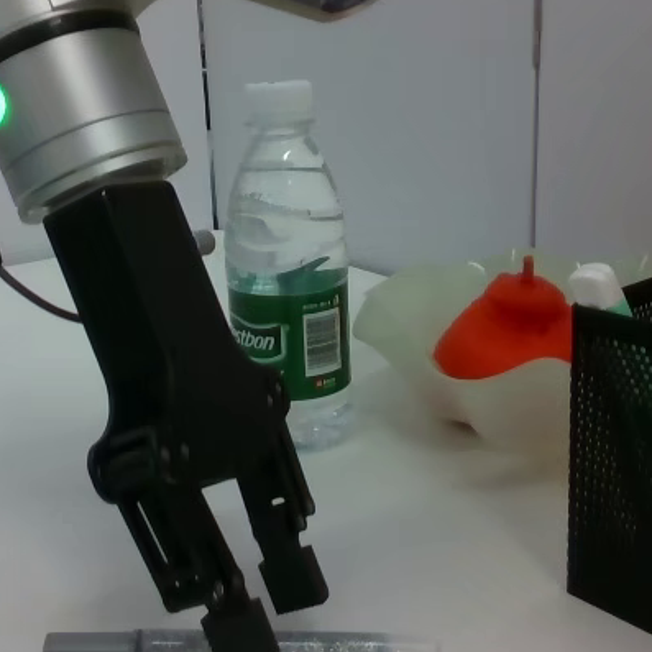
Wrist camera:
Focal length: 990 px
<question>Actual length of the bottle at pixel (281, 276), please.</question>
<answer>approximately 17.5 centimetres</answer>
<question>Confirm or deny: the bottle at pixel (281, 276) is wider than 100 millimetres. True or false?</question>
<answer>false</answer>
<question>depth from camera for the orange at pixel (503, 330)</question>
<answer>approximately 48.9 centimetres</answer>
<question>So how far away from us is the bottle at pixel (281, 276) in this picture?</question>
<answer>approximately 46.0 centimetres</answer>
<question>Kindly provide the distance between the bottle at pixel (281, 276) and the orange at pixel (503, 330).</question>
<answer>approximately 11.6 centimetres</answer>
